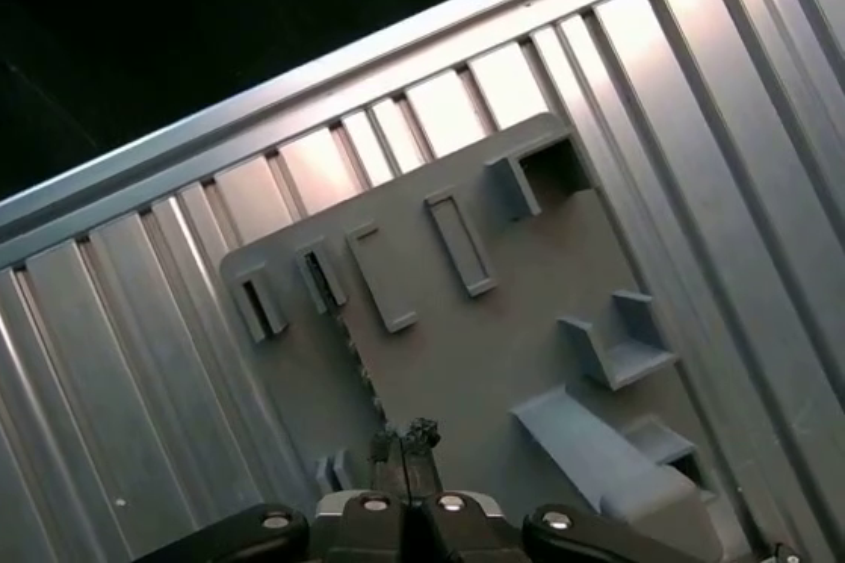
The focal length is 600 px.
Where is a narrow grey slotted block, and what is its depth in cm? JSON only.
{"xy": [619, 365], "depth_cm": 30.5}
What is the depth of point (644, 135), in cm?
34.0
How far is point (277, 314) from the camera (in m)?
0.312
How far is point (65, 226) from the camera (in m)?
0.341
